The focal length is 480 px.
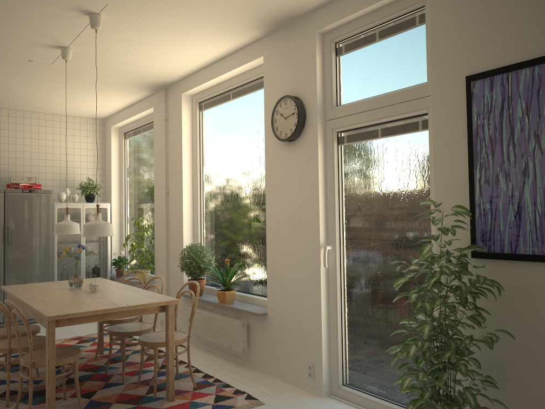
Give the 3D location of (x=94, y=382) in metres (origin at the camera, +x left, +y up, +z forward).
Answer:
(1.46, -1.46, 3.94)

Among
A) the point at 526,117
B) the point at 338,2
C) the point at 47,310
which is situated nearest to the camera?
the point at 526,117

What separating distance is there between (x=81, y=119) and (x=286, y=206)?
4651 millimetres

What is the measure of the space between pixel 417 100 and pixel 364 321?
1.55m

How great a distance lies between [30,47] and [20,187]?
257cm

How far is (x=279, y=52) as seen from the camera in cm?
399

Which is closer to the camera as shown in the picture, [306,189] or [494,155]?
[494,155]

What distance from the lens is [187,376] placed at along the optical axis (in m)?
4.09

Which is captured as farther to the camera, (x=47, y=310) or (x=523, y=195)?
(x=47, y=310)

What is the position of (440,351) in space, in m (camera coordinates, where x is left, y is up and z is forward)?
(-0.82, -0.72, 2.36)

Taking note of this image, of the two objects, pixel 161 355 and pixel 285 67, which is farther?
pixel 285 67

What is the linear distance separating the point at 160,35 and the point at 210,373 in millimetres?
2928

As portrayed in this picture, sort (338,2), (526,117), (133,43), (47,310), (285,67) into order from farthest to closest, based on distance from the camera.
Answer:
1. (133,43)
2. (285,67)
3. (338,2)
4. (47,310)
5. (526,117)

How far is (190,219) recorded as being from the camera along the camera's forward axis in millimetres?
5418

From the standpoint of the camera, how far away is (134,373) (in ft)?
13.6

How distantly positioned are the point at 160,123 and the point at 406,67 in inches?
139

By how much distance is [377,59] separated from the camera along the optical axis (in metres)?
3.31

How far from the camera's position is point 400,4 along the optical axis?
10.2ft

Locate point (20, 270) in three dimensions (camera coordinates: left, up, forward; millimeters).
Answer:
(3253, -854, 6188)

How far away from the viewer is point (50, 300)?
354cm

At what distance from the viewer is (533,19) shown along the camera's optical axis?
7.79ft

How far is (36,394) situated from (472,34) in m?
3.93

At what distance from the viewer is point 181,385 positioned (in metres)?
3.86
